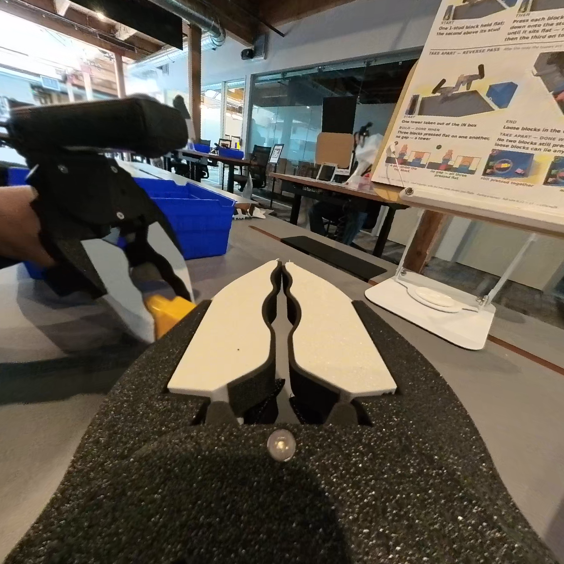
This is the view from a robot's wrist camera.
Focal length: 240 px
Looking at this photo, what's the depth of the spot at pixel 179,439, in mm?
49
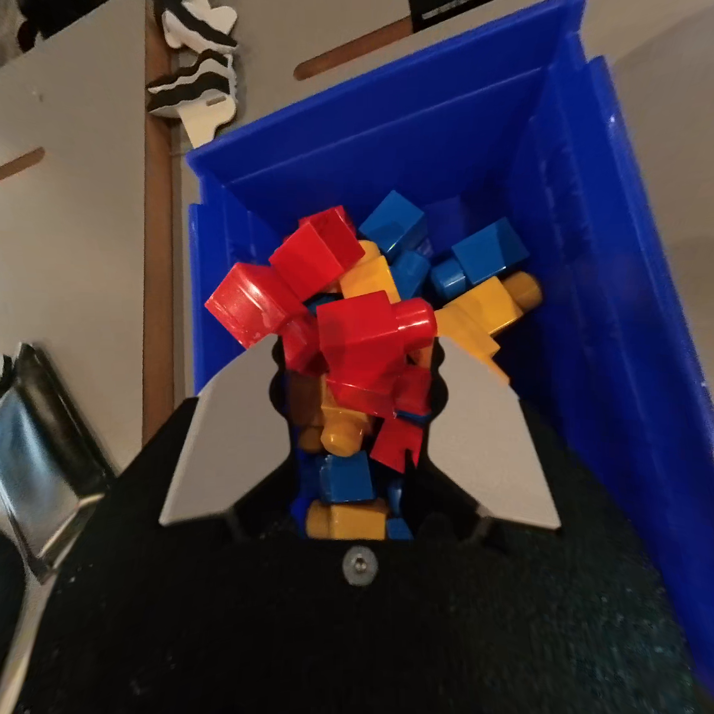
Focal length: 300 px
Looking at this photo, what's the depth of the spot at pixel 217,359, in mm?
170
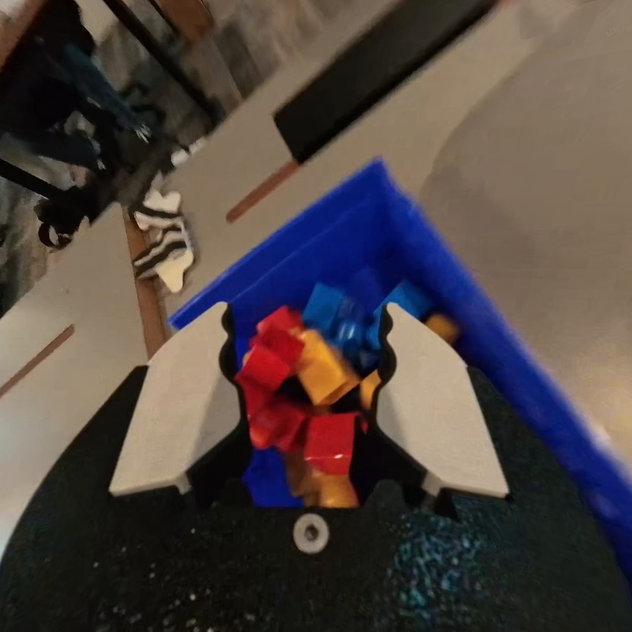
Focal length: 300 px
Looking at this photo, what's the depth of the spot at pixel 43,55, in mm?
1084
